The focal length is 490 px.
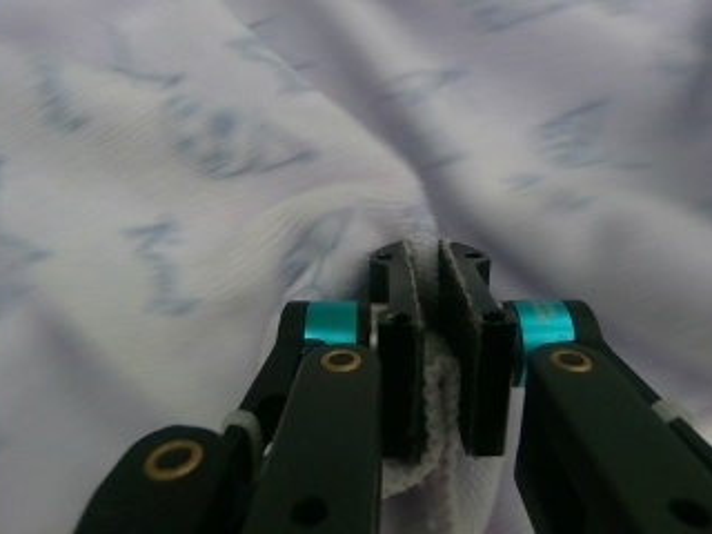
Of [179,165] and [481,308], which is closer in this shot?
[481,308]

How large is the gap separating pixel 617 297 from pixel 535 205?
3.3 centimetres

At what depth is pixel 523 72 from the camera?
0.522 ft

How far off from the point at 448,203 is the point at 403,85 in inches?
1.97

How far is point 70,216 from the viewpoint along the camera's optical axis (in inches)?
5.60

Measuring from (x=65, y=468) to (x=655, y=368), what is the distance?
0.130m

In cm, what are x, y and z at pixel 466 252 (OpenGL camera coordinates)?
(2.3, 0.3, -9.9)

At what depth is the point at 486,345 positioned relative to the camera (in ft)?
0.256

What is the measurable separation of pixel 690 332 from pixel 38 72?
21.3cm

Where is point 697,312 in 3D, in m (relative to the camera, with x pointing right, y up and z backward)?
(0.090, -0.012, -0.122)

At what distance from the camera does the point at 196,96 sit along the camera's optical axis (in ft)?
0.509

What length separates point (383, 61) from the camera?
159 millimetres

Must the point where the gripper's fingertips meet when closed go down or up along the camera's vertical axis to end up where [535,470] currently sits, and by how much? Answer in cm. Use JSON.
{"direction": "down", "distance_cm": 2.4}

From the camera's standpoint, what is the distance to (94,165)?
15.0cm

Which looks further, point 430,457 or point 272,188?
point 272,188

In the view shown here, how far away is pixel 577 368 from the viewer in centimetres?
6.7

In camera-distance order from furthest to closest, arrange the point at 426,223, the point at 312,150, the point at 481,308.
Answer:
the point at 312,150 → the point at 426,223 → the point at 481,308

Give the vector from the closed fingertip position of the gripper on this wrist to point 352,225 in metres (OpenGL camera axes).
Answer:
(-0.014, 0.016, -0.007)

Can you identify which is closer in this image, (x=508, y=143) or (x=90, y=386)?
(x=90, y=386)

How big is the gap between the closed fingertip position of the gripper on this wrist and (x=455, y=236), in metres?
0.020

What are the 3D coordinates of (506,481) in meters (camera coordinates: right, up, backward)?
(0.032, -0.045, -0.101)

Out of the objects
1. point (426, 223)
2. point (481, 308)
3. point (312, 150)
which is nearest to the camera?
point (481, 308)

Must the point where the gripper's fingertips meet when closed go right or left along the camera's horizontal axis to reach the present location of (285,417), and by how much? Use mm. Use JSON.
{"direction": "left", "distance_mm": 22}

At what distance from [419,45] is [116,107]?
0.330ft

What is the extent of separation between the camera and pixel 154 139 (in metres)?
0.152

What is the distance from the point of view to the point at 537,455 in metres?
0.071

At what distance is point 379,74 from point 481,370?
11.2 centimetres
